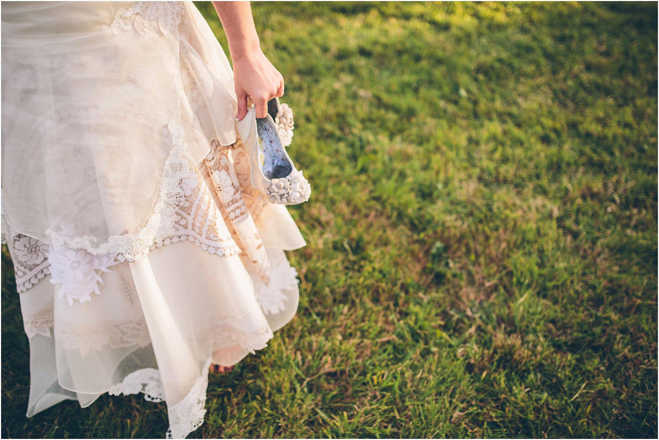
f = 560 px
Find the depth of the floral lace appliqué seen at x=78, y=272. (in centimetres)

Depth: 117.6 centimetres.

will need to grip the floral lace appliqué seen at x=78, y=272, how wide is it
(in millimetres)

Probably around 123 millimetres.

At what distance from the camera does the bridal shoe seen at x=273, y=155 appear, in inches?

Around 48.8 inches.

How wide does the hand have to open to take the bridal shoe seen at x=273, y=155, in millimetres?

Looks like 96 millimetres.

